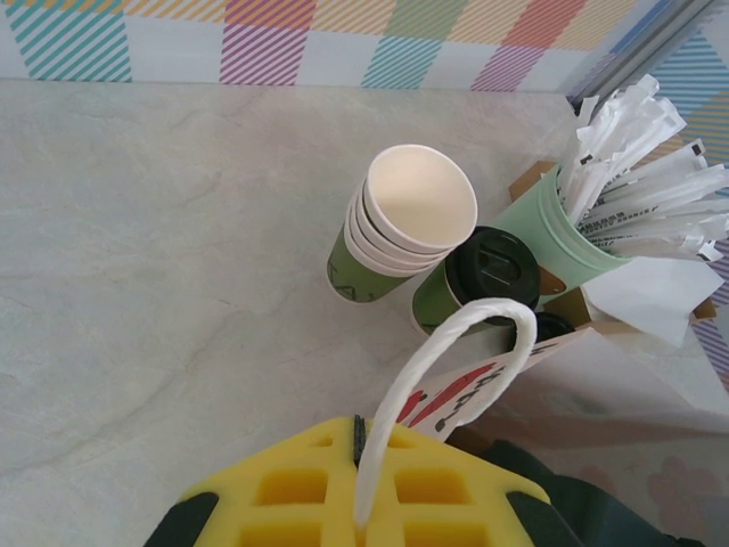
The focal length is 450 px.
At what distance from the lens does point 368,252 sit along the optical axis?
1.116 ft

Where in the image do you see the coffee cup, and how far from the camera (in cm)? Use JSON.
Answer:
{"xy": [492, 268], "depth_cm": 36.6}

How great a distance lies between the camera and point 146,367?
0.359 metres

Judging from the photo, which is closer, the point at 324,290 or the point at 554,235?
the point at 554,235

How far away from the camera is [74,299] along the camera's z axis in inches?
14.22

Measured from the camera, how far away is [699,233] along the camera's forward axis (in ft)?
1.058

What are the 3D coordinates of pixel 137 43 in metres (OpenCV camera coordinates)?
(-0.211, -0.221, 0.423)

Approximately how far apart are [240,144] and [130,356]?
0.243 metres

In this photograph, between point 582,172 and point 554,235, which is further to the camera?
point 554,235

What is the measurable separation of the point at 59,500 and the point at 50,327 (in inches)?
4.99

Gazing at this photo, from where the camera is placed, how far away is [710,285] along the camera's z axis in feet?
1.806

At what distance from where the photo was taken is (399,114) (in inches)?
22.65

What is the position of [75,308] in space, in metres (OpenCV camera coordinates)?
(-0.228, 0.027, 0.359)

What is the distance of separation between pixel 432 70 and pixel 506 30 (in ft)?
0.330

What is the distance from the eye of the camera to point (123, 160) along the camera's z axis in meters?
0.423

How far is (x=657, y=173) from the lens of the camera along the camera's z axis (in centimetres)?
38.7

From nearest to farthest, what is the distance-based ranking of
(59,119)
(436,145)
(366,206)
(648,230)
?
1. (366,206)
2. (648,230)
3. (59,119)
4. (436,145)

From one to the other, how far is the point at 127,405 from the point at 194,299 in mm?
100
